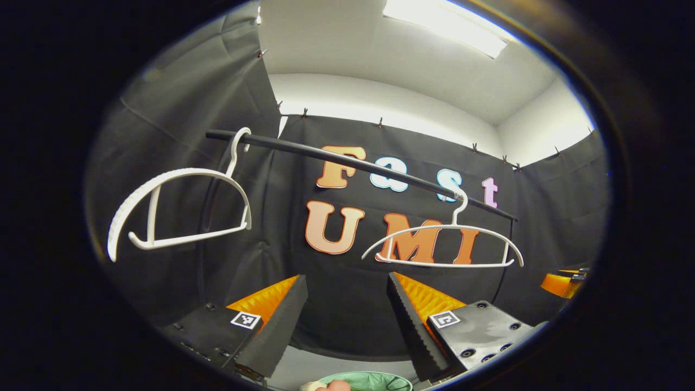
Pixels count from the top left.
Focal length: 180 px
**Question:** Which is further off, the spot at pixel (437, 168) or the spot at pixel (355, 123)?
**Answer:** spot at pixel (355, 123)

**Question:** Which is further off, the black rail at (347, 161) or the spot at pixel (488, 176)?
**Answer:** spot at pixel (488, 176)

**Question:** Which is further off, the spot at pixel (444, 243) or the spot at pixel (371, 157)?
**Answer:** spot at pixel (371, 157)

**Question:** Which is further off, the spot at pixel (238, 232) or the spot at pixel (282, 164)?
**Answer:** spot at pixel (282, 164)

